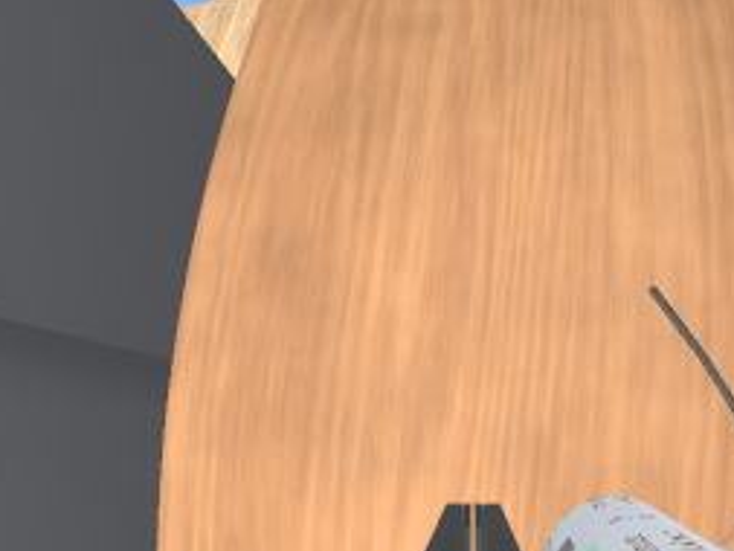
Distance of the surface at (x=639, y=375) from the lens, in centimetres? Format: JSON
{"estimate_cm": 19.4}

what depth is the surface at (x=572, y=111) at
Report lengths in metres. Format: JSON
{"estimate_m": 0.229}

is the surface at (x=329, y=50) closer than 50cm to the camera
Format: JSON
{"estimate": true}

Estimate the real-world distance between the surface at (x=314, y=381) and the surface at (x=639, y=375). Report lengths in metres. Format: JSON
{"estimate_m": 0.131}

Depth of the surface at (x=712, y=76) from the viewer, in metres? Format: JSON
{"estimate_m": 0.217}

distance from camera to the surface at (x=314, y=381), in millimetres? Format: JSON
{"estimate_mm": 227}

